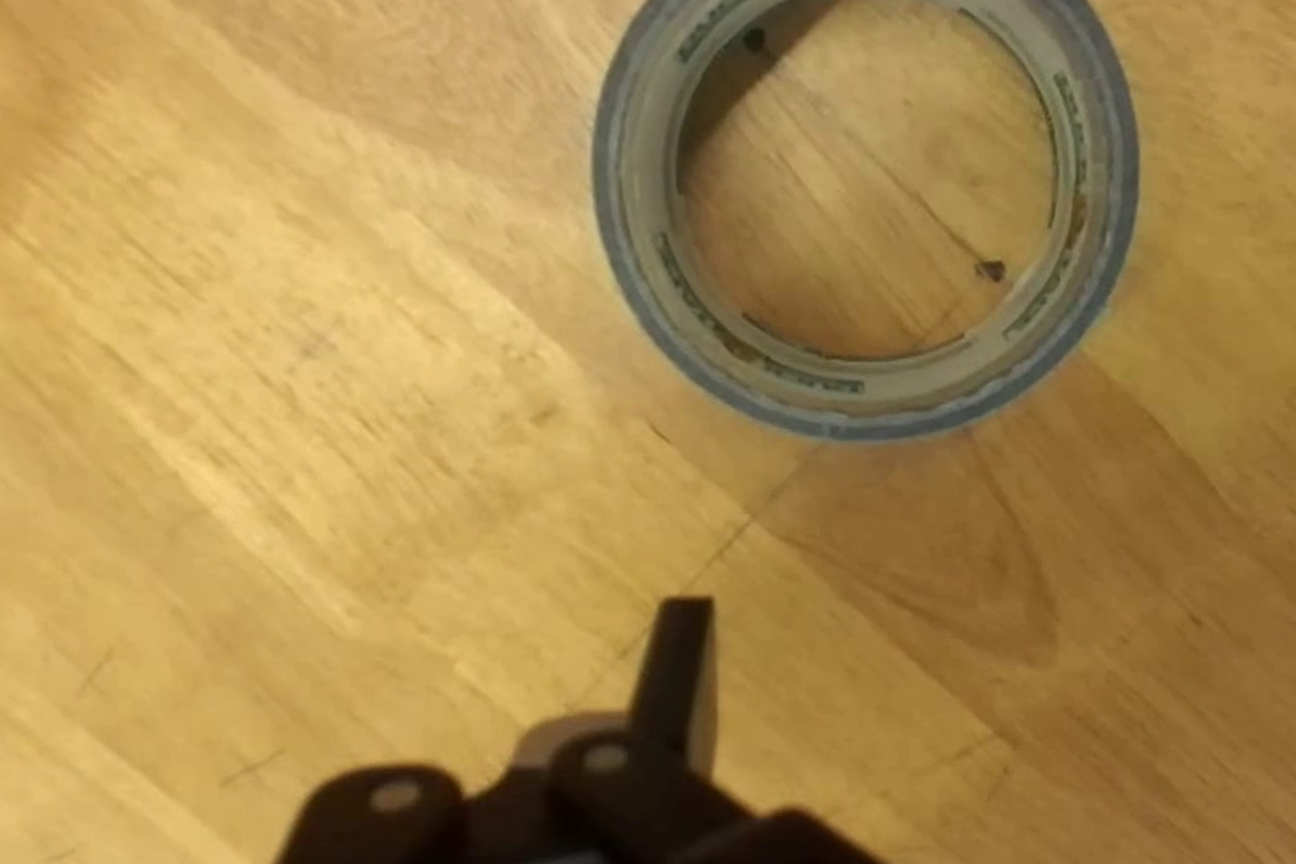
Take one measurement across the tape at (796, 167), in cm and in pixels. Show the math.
Actual size ~ 9.1 cm
Opposite edges: (595, 167), (1137, 167)
Apparent size = 1137 - 595 = 542 px
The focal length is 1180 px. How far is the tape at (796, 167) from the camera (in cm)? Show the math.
Depth = focal length * actual size / apparent size = 1180 * 9.1 / 542 = 19.8 cm
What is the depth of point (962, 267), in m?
0.248
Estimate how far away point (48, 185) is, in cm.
25.5
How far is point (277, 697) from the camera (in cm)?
28.3
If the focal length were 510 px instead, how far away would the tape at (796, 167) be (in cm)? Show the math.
Depth = focal length * actual size / apparent size = 510 * 9.1 / 542 = 8.6 cm
